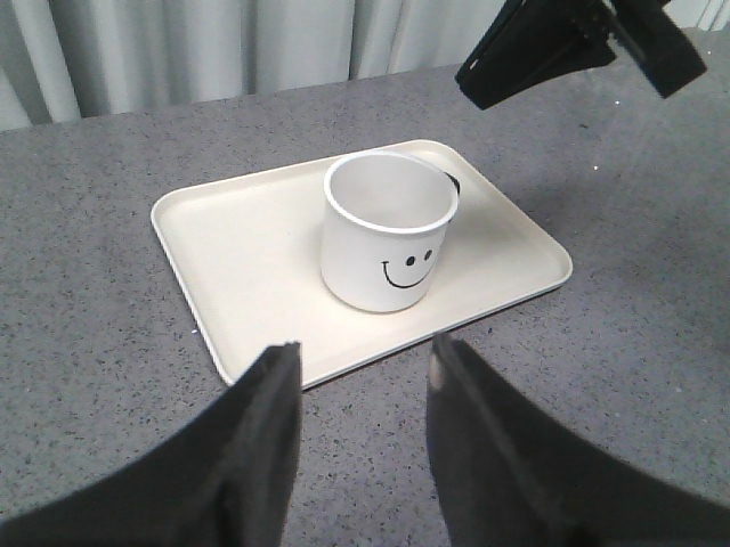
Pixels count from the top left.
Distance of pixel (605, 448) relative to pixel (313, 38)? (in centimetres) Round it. 51cm.
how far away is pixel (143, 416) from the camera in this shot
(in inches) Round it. 13in.
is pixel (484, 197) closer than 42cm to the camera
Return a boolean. False
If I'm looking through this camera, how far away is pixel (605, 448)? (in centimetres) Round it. 36cm.
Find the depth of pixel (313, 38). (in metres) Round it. 0.64m.
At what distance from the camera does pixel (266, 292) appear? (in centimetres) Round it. 41cm.
